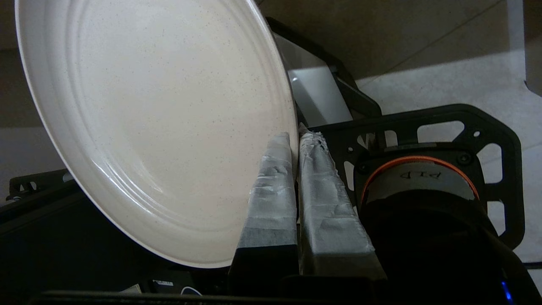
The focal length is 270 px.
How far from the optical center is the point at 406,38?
0.700 metres

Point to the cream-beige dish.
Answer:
[160, 126]

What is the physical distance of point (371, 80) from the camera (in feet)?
2.507

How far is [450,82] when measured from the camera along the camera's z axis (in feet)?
2.362

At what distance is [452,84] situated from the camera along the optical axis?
72.3 centimetres

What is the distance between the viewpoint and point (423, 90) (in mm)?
741

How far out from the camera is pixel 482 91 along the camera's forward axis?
701mm

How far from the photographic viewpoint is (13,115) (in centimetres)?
83.8
